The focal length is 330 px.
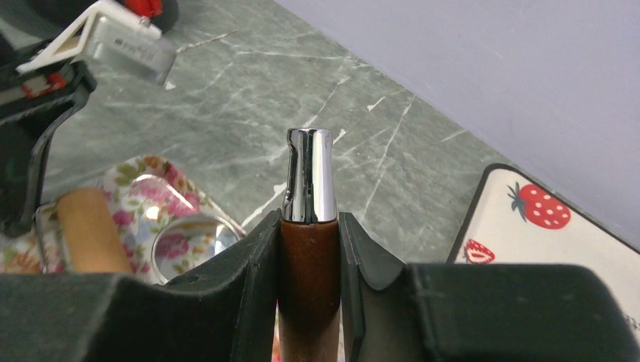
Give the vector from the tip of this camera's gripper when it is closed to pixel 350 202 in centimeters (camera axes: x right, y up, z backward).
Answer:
(3.2, -0.6, -19.7)

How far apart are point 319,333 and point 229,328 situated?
0.068 metres

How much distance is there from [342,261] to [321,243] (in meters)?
0.011

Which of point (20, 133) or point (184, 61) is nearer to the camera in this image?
point (20, 133)

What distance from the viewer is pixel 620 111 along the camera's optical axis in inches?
15.00

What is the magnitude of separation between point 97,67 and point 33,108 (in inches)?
8.35

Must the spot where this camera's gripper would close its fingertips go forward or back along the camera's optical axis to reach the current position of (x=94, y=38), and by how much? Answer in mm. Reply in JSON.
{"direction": "forward", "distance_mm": 21}

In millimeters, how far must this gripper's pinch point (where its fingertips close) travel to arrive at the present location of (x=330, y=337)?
49

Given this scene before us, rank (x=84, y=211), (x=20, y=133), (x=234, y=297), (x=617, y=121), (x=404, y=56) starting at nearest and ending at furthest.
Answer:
(x=234, y=297)
(x=20, y=133)
(x=84, y=211)
(x=617, y=121)
(x=404, y=56)

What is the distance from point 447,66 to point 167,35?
380mm

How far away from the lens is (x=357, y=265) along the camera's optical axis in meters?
0.085

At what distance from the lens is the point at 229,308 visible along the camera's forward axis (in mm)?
65

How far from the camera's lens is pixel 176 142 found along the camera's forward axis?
327mm

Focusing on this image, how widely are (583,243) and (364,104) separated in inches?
13.09

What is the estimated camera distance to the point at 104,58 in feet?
0.578

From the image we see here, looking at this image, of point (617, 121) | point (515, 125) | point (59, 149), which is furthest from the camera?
point (515, 125)

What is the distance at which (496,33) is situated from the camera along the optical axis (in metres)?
0.406

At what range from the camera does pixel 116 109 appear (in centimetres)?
32.8

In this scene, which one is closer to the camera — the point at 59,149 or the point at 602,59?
the point at 59,149

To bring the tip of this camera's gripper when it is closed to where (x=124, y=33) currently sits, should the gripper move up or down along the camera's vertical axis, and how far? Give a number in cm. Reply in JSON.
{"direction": "up", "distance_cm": 9.8}

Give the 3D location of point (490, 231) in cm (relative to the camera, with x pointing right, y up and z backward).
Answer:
(19.0, -6.0, -37.5)

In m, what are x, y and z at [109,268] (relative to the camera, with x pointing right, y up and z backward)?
(-0.143, -0.059, -0.214)

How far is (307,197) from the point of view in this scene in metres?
0.123

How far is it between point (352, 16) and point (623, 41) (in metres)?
0.331

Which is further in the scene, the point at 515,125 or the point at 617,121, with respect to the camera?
the point at 515,125

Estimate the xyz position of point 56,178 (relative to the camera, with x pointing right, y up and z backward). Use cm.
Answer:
(-22.6, 0.1, -27.1)

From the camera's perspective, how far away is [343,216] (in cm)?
13.6
